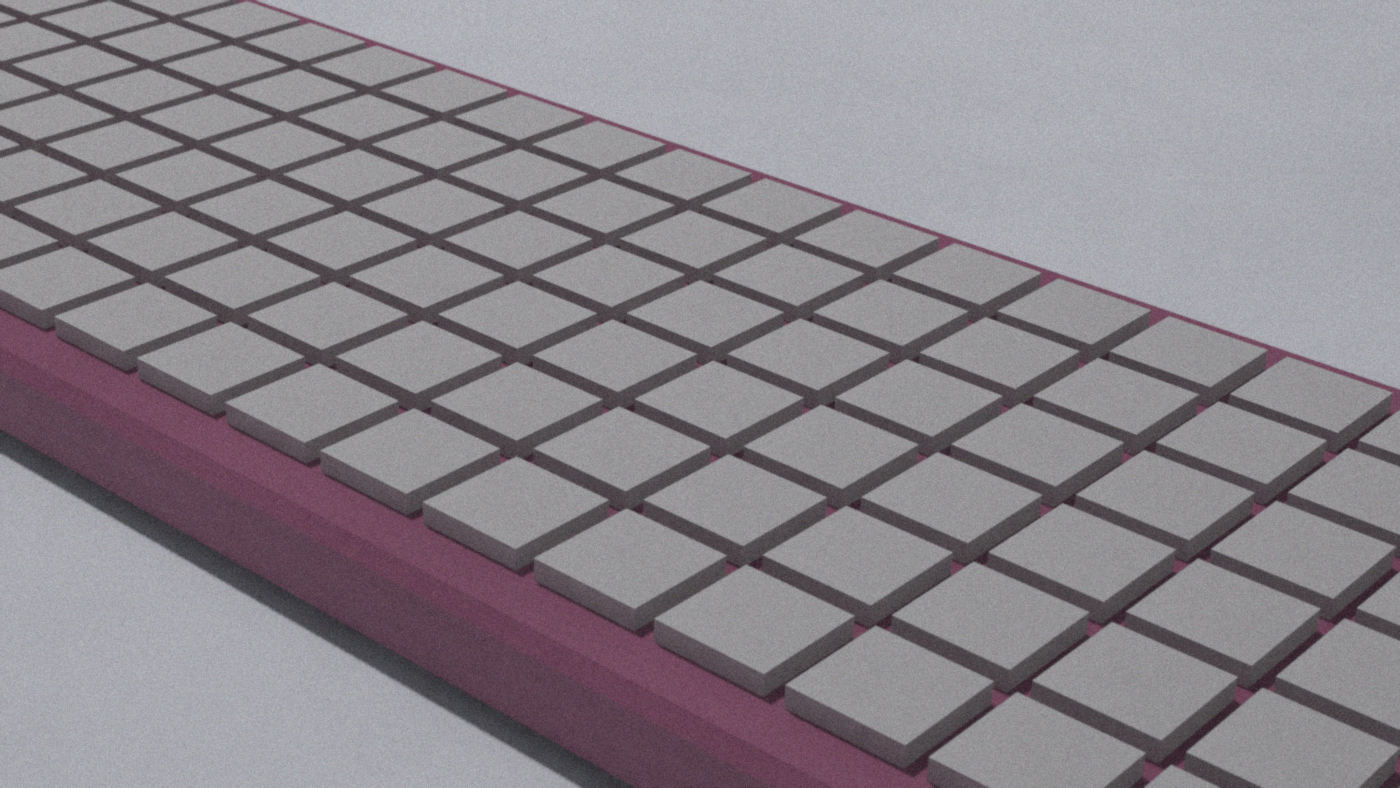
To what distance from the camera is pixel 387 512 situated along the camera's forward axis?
28.3 cm

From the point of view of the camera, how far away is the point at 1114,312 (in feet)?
1.09

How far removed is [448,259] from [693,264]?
3.7 cm

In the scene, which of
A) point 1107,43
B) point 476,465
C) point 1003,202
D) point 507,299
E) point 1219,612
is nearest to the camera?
point 1219,612

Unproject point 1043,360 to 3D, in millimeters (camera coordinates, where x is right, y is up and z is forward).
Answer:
(48, 5, 319)

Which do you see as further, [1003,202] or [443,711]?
[1003,202]

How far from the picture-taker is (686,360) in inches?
12.46

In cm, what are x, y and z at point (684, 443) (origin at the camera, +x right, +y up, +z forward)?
(-0.2, -0.6, 29.4)

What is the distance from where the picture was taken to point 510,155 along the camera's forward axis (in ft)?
1.26

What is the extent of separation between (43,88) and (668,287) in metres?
0.14

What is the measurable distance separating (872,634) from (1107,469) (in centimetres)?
5.5

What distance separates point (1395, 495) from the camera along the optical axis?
0.29 m

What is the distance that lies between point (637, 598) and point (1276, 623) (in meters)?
0.07

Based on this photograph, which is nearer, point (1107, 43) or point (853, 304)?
point (853, 304)

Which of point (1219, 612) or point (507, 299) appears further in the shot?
point (507, 299)

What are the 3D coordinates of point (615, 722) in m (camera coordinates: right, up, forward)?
(-0.009, -0.036, 0.253)

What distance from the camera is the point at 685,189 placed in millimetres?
371

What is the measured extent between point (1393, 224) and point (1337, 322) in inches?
1.84

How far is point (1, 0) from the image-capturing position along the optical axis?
450mm

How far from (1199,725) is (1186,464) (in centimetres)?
5.7

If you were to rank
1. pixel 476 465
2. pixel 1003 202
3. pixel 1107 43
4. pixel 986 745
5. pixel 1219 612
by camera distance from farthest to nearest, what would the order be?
pixel 1107 43 > pixel 1003 202 > pixel 476 465 > pixel 1219 612 > pixel 986 745

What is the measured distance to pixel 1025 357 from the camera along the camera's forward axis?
12.57 inches

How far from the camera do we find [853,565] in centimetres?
26.9
